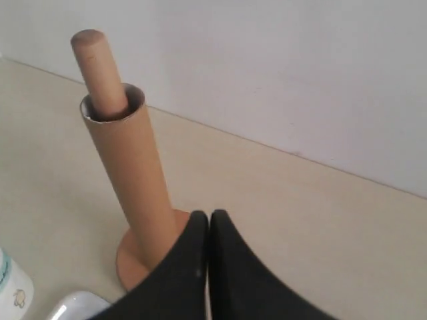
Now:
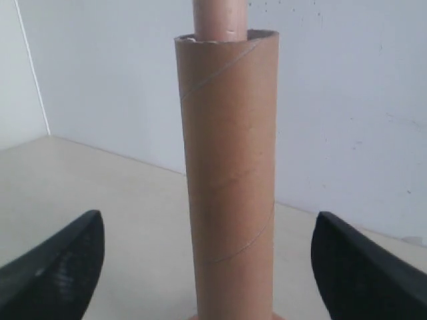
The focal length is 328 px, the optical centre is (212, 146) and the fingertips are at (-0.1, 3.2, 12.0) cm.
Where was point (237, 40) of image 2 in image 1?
[116, 111]
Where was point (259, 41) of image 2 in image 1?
[128, 118]
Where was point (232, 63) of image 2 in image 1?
[113, 131]
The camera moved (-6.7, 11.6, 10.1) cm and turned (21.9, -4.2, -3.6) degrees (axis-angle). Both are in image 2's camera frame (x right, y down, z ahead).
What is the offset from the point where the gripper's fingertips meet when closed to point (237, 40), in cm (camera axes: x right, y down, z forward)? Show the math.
Same point in image 1: (116, 111)
Lens distortion: small
Corrected for the turn = (116, 111) rotated by (-21.9, 4.2, 3.6) degrees = (138, 233)
Parallax in y = 233 − 40 = 193 px
Pixels from centre = 233 − 146 = 87 px
Depth = (focal length × move down − pixels from centre × move ahead) / parallax = (328 × 11.6 − 87 × 10.1) / 193 = (3804.8 − 878.7) / 193 = 2926.1 / 193 = 15.2 cm
Right of the camera = (x − centre x) × depth / focal length = (237 − 212) × 15.2 / 328 = 1.2 cm
Down from the camera = (y − centre y) × depth / focal length = (40 − 146) × 15.2 / 328 = -4.9 cm
From the fingertips = (right, down, depth) − fingertips = (1.2, -4.9, 15.2) − (-0.1, 3.2, 12.0) = (1.3, -8.1, 3.2) cm
Between the fingers? no
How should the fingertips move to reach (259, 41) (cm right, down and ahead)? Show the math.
Same point in image 1: (128, 118)
Lens distortion: small
Corrected for the turn = (128, 118) rotated by (-21.9, 4.2, 3.6) degrees = (149, 241)
Parallax in y = 241 − 41 = 200 px
Pixels from centre = 241 − 146 = 95 px
Depth = (focal length × move down − pixels from centre × move ahead) / parallax = (328 × 11.6 − 95 × 10.1) / 200 = (3804.8 − 959.5) / 200 = 2845.3 / 200 = 14.2 cm
Right of the camera = (x − centre x) × depth / focal length = (259 − 212) × 14.2 / 328 = 2.0 cm
Down from the camera = (y − centre y) × depth / focal length = (41 − 146) × 14.2 / 328 = -4.5 cm
From the fingertips = (right, down, depth) − fingertips = (2.0, -4.5, 14.2) − (-0.1, 3.2, 12.0) = (2.1, -7.7, 2.2) cm
Between the fingers? no
